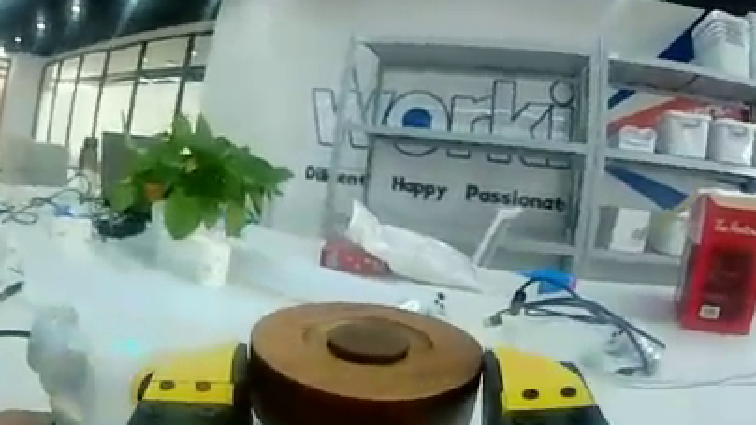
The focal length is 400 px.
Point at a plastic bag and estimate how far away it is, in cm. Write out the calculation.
Location: (418, 257)
Opposite edges: (349, 224), (479, 286)
Apparent size = sqrt((479 - 349)^2 + (286 - 224)^2) = 144 px
Real size: about 32.4 cm
Depth = focal length * real size / apparent size = 400 * 32.4 / 144 = 90.0 cm
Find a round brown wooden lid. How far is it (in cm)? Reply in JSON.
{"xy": [363, 384], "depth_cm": 8.5}
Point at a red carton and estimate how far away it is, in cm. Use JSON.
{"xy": [700, 309], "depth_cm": 53.4}
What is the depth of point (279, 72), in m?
3.287
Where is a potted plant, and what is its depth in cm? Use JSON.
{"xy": [210, 186], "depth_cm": 71.7}
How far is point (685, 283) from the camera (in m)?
0.621
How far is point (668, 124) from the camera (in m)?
1.827
